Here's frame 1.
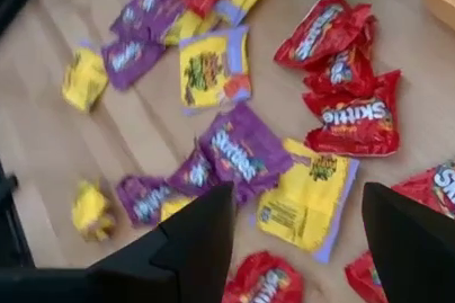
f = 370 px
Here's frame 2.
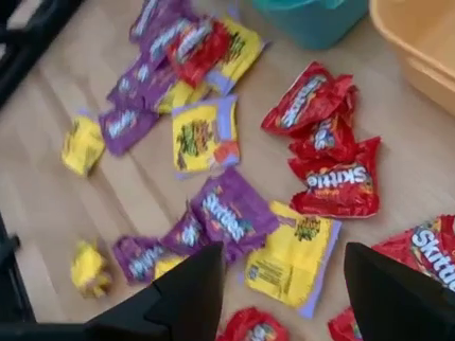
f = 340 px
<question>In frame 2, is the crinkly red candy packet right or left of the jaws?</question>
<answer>right</answer>
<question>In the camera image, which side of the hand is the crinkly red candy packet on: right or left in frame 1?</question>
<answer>right</answer>
